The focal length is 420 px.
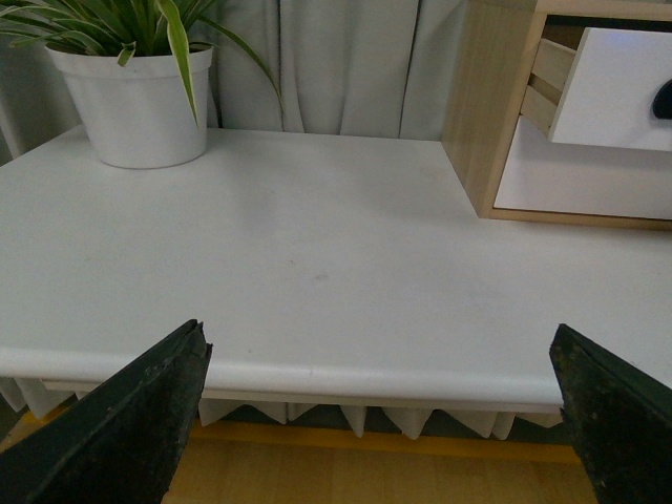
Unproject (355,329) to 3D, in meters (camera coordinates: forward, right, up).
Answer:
(0.310, 0.015, -0.053)

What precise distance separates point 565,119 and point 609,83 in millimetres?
35

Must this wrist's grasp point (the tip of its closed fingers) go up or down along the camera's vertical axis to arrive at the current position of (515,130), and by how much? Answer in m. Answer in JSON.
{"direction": "up", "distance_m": 0.145}

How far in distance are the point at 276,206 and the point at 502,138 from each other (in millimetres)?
243

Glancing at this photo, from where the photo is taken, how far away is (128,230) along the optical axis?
40.5cm

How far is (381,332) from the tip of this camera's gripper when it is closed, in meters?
0.211

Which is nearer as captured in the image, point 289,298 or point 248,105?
point 289,298

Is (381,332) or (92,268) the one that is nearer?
(381,332)

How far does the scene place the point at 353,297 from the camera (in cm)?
34.0

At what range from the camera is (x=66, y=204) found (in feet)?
1.446

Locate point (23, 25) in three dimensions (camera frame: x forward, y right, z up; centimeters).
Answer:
(44.8, -33.6, 25.0)

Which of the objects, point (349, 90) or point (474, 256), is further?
point (349, 90)

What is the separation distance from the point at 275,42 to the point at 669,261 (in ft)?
1.798

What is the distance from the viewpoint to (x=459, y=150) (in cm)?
55.8

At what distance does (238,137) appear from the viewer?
0.645 m

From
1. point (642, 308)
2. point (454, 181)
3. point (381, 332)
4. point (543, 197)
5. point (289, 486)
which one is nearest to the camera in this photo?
point (381, 332)

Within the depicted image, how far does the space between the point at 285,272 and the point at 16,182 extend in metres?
0.358

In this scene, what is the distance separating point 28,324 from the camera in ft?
0.969

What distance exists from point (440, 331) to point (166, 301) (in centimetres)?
21.0

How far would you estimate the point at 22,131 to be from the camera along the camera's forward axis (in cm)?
60.5

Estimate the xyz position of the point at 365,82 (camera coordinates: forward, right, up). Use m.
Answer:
(0.622, 0.045, 0.261)

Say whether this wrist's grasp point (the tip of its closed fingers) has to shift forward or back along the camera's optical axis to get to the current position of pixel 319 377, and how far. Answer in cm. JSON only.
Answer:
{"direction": "forward", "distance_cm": 17.2}

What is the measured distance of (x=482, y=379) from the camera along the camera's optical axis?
277 millimetres

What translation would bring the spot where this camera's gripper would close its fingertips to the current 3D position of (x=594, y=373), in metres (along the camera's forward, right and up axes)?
(-0.019, 0.043, -0.002)

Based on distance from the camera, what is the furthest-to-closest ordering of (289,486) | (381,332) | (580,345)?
(289,486) → (381,332) → (580,345)

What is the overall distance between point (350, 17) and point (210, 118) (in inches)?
10.22

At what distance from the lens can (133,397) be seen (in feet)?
0.233
